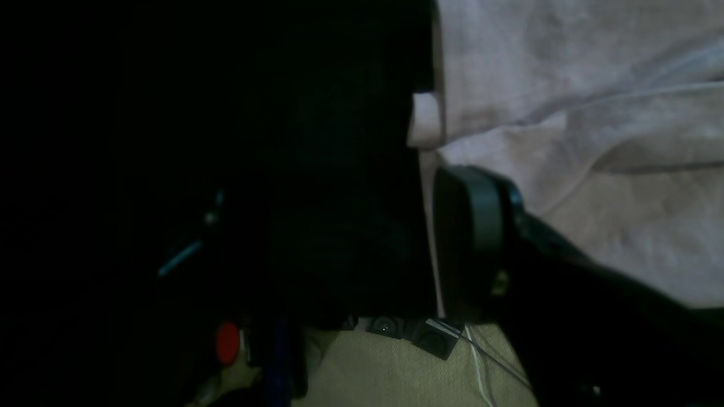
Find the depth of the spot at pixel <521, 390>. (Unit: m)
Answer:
0.915 meters.
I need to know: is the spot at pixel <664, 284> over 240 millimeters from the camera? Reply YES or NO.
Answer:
NO.
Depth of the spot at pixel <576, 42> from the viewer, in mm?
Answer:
186 millimeters.
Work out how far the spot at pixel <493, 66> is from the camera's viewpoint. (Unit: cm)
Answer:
18.8 centimeters.
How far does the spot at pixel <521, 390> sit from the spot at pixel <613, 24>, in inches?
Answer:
37.7 inches.
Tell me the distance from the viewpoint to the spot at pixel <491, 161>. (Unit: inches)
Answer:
7.4 inches.
